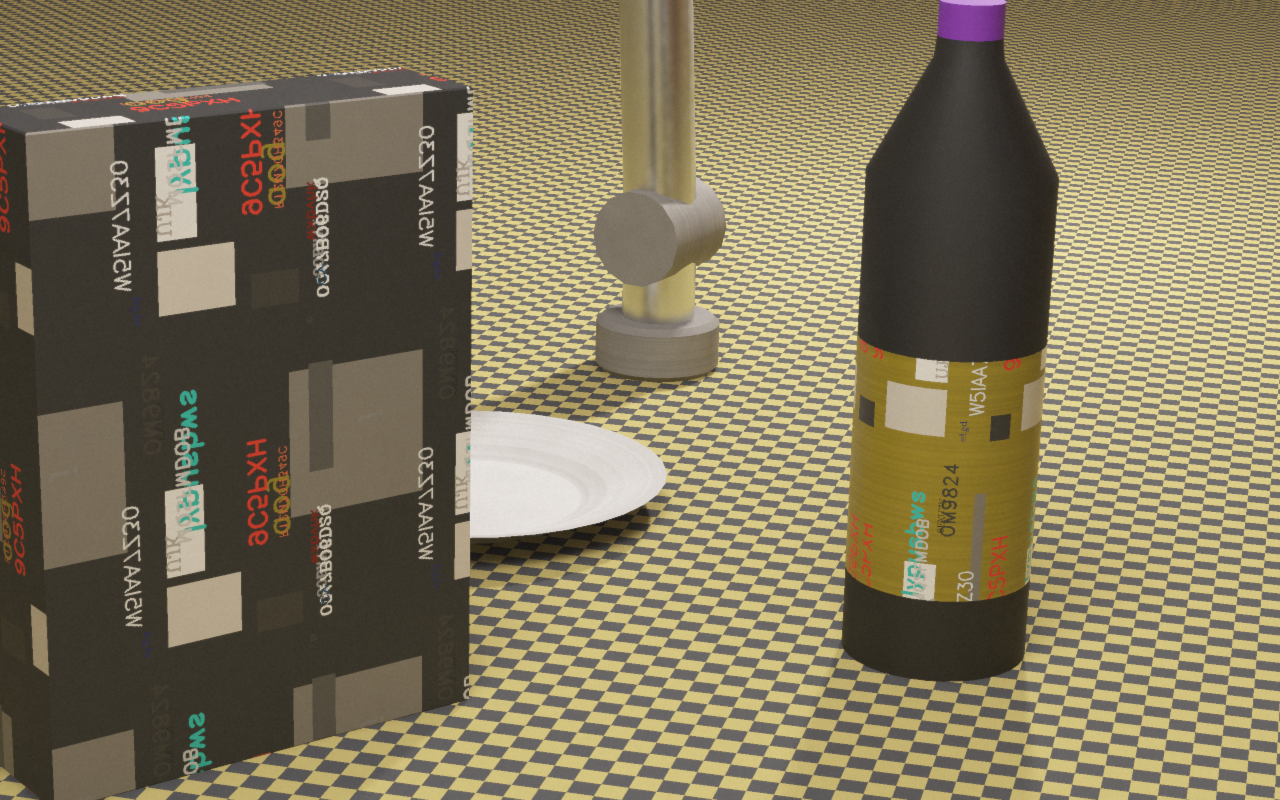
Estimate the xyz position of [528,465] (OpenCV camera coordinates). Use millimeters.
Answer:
(-64, 37, 1497)

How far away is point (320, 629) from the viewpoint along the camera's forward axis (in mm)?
1125

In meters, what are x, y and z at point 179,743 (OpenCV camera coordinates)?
(-0.193, 0.144, 1.095)

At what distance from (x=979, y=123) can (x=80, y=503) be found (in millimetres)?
424

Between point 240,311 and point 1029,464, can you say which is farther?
point 1029,464

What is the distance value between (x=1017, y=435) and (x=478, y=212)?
1001mm

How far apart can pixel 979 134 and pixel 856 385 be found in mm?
136

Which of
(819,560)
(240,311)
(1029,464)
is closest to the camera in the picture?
(240,311)

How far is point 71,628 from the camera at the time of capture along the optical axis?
104.9cm

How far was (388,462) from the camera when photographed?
112.5 cm

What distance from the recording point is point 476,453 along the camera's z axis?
1.510m

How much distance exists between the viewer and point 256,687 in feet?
3.648

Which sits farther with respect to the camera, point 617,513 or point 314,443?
point 617,513

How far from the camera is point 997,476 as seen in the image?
119.6cm

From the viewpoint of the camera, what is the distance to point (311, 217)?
107.1cm

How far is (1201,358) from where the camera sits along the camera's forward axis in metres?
1.767

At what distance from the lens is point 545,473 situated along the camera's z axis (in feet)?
4.872

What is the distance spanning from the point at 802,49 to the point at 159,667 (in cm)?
199.4

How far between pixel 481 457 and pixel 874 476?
35.8 cm

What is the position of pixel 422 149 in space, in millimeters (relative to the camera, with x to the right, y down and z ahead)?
(-91, -105, 1096)

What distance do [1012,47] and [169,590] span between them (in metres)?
2.102

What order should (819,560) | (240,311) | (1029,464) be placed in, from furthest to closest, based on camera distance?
(819,560)
(1029,464)
(240,311)
